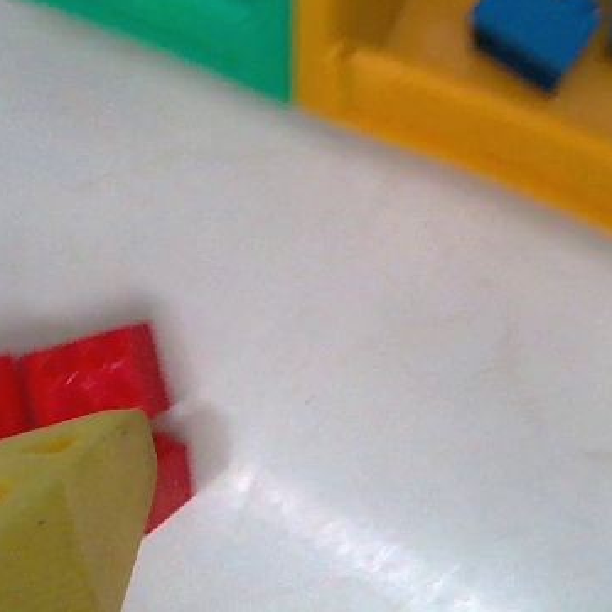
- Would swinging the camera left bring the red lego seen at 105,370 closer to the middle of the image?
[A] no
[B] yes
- B
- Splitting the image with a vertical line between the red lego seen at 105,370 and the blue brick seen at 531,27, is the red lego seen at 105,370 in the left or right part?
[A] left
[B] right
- A
